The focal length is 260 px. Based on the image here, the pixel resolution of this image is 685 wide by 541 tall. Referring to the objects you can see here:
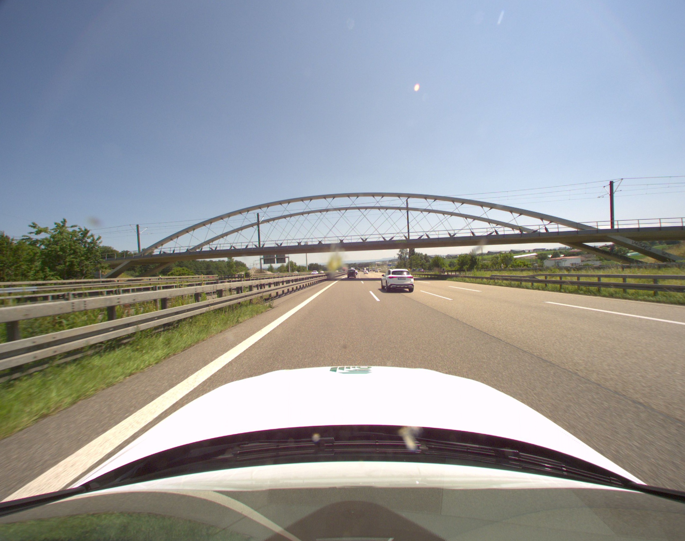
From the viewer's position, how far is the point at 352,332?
6.30m

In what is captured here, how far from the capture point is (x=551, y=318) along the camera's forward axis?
7784mm

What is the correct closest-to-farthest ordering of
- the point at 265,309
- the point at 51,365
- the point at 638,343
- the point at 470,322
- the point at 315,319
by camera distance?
the point at 51,365
the point at 638,343
the point at 470,322
the point at 315,319
the point at 265,309

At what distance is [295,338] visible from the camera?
5.77 m

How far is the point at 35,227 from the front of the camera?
22.2 meters

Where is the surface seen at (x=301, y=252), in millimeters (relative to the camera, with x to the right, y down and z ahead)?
(-9513, -3353, 53643)

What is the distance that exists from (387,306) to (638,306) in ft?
31.9

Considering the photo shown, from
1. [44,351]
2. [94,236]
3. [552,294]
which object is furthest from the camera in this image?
[94,236]

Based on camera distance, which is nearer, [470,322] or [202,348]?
[202,348]

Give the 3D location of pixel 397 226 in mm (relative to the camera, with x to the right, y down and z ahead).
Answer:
(7937, -6684, 40742)

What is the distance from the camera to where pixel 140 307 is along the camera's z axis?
6.34 meters

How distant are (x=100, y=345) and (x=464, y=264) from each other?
278ft

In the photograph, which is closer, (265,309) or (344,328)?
(344,328)

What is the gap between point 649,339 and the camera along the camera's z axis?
5.39 metres

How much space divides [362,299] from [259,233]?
4432 cm

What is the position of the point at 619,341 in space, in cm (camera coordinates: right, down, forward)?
(555, 147, 524)

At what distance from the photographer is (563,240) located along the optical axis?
1672 inches

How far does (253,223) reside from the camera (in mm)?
56507

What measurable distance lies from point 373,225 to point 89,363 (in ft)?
130

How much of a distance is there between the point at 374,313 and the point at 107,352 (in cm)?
692

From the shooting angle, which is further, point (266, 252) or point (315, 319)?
point (266, 252)

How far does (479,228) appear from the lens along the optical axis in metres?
37.5

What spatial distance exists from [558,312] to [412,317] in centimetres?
522
